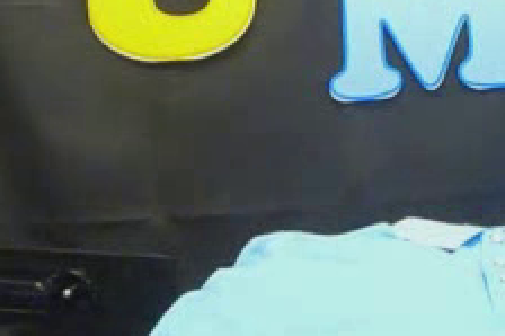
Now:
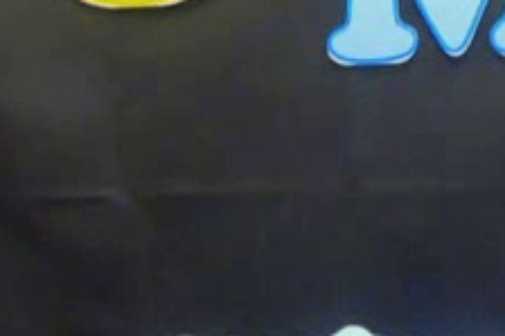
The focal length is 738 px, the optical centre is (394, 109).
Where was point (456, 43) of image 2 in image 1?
[432, 80]
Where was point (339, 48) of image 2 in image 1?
[339, 88]
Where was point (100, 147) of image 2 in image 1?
[142, 176]
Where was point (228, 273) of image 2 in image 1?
hidden
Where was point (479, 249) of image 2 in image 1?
hidden
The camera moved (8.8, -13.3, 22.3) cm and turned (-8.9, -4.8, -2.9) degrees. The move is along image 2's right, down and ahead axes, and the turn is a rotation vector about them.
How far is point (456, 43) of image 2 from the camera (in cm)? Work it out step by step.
Match in image 1: (432, 80)
Lens distortion: too large to triangulate
Depth ≈ 91.8 cm
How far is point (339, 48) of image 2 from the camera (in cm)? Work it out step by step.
Match in image 1: (339, 88)
Lens distortion: too large to triangulate
Depth ≈ 93.4 cm
